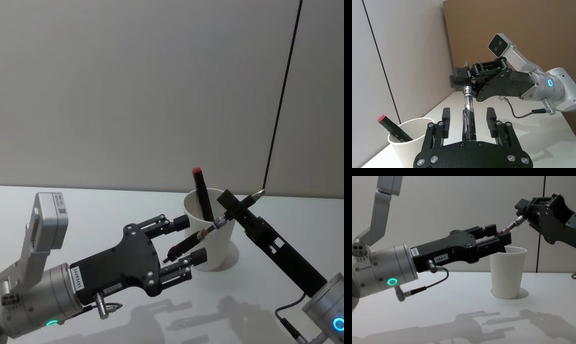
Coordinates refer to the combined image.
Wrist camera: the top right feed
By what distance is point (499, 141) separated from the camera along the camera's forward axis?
141 mm

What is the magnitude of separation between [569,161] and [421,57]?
23.09 inches

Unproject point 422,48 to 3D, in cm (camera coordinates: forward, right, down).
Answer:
(61.5, -18.2, -16.4)

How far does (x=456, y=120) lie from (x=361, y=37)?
39.1 centimetres

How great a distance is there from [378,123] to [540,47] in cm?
69.8

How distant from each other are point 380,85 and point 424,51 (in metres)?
0.270

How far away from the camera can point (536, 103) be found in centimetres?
56.2

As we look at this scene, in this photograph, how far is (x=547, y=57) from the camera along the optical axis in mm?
620

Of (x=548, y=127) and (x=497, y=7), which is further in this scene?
(x=497, y=7)

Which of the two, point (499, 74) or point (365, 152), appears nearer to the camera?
point (499, 74)

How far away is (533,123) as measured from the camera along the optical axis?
1.398ft

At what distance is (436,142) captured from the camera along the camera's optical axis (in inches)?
5.40

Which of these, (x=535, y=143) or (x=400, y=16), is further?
(x=400, y=16)

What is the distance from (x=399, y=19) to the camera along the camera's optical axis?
49.7cm

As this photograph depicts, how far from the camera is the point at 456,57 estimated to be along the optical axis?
815mm

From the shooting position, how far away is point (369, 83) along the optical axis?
387mm

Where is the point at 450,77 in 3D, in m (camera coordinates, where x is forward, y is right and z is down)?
(0.202, -0.019, -0.011)
